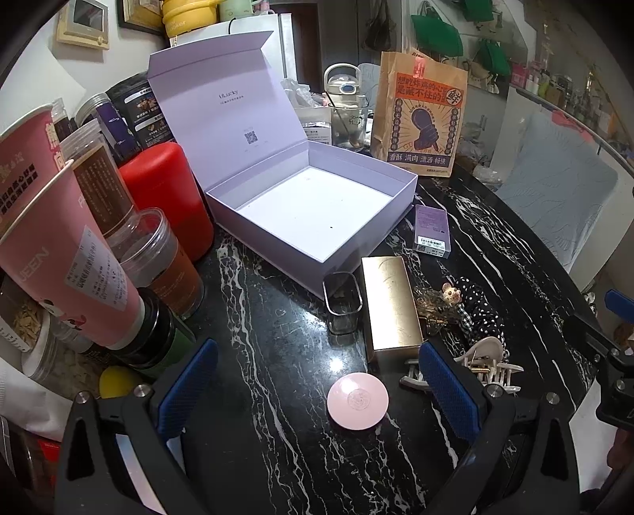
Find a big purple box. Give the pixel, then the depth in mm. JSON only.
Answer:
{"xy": [317, 214], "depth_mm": 349}

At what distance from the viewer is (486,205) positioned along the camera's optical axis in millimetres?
365

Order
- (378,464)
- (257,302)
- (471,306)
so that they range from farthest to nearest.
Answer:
(257,302), (471,306), (378,464)

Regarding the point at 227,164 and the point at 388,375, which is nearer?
the point at 388,375

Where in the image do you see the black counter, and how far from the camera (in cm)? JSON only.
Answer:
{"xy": [277, 356], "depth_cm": 22.2}

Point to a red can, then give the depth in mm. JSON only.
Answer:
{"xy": [166, 197], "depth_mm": 225}

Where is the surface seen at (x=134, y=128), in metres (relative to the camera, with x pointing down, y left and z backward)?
(-0.204, 0.265, -0.236)

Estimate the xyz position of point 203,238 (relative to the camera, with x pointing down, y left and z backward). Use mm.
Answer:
(-39, 150, -301)

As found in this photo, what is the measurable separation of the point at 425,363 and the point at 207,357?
0.100 meters

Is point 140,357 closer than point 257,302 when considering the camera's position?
Yes

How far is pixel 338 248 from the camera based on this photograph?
22.7 cm

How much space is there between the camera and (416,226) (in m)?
0.305

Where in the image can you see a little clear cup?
(342, 303)

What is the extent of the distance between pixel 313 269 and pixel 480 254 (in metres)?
0.245

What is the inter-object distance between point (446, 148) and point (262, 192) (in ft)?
1.155

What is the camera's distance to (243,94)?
0.317 m

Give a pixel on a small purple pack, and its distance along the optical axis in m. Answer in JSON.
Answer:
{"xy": [431, 232], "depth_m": 0.298}

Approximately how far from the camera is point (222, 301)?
0.265 metres

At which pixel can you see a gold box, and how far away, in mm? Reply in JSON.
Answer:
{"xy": [390, 307], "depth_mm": 207}

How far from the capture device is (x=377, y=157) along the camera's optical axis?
0.439 m

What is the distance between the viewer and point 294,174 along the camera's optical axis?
429mm

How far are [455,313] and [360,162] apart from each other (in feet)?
0.919

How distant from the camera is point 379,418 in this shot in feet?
0.526
